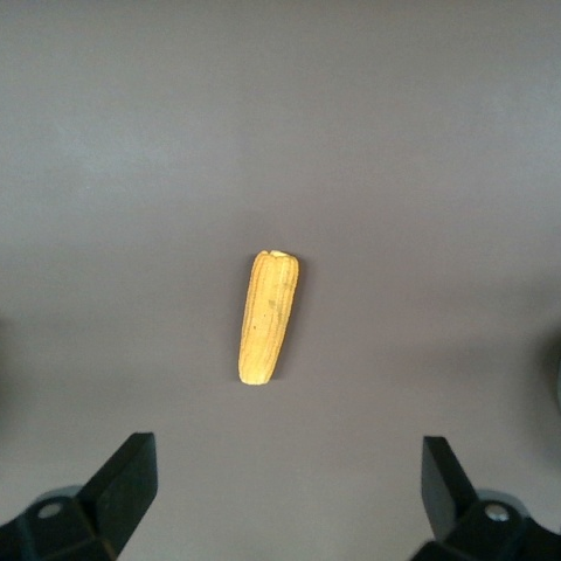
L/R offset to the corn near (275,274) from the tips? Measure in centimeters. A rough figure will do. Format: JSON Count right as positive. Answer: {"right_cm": -4}
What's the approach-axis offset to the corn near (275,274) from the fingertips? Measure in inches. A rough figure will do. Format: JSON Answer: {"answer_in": 13}
